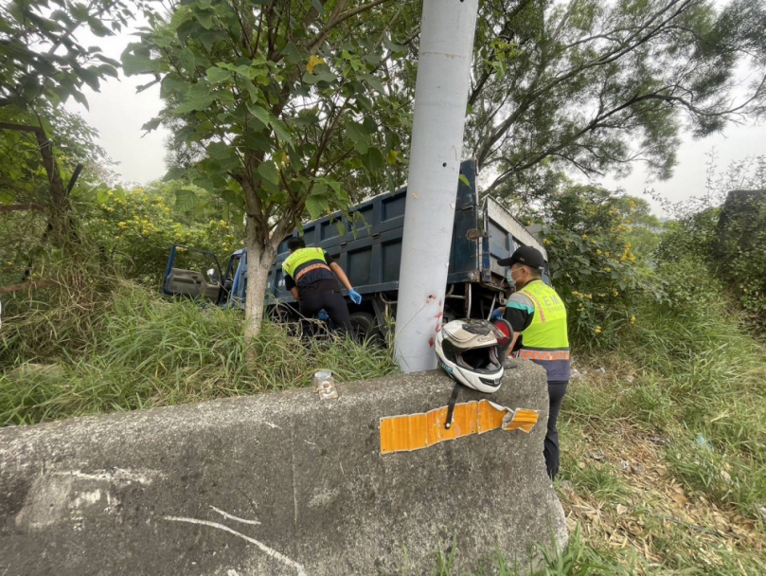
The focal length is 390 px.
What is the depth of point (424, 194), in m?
1.83
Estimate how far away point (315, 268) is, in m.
3.16
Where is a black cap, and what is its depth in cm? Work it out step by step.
Location: (525, 259)
Edges: (497, 261), (544, 259)
Span in pixels = sqrt((544 - 497)^2 + (261 - 259)^2) = 47 px
True span: about 31.3 cm
Distance from the camera = focal length * true span / span in pixels = 390 * 31.3 / 47 = 259.7 cm
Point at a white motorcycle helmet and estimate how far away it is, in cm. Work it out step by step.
Location: (472, 353)
Edges: (445, 324), (501, 383)
Span in pixels = sqrt((501 - 445)^2 + (383 - 324)^2) = 81 px
True span: about 35.1 cm
Distance from the camera = focal length * true span / span in pixels = 390 * 35.1 / 81 = 169.0 cm
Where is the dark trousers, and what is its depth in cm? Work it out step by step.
Location: (552, 430)
Edges: (550, 478), (557, 382)
Span in pixels = sqrt((557 - 550)^2 + (478 - 382)^2) = 96 px
True span: about 61.2 cm
Distance from the camera = focal length * true span / span in pixels = 390 * 61.2 / 96 = 248.6 cm
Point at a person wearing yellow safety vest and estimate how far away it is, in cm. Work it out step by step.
Location: (538, 333)
Edges: (523, 246), (555, 476)
Span in pixels = sqrt((555 - 523)^2 + (476 - 246)^2) = 232 px
True span: about 145.2 cm
Distance from the camera = focal length * true span / span in pixels = 390 * 145.2 / 232 = 244.1 cm
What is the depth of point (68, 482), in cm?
119.8
